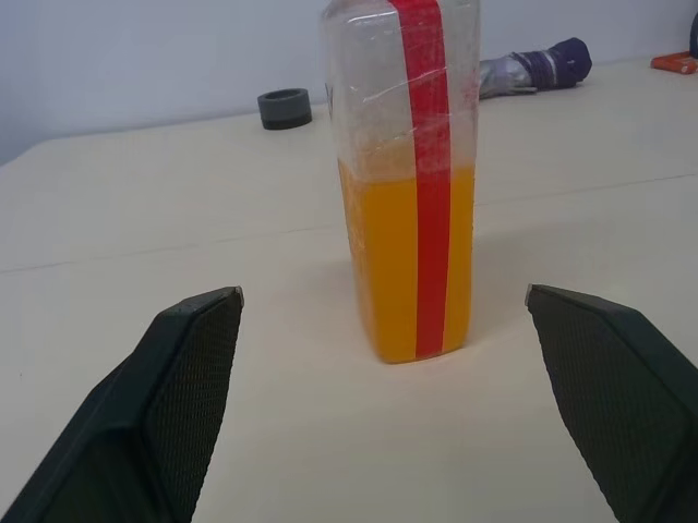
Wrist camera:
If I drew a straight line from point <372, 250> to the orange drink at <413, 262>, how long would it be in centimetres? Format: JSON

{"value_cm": 1.7}

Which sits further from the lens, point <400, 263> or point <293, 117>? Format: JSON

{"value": "point <293, 117>"}

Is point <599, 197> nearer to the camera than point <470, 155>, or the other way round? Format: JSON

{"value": "point <470, 155>"}

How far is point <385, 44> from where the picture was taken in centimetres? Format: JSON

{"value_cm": 12.7}

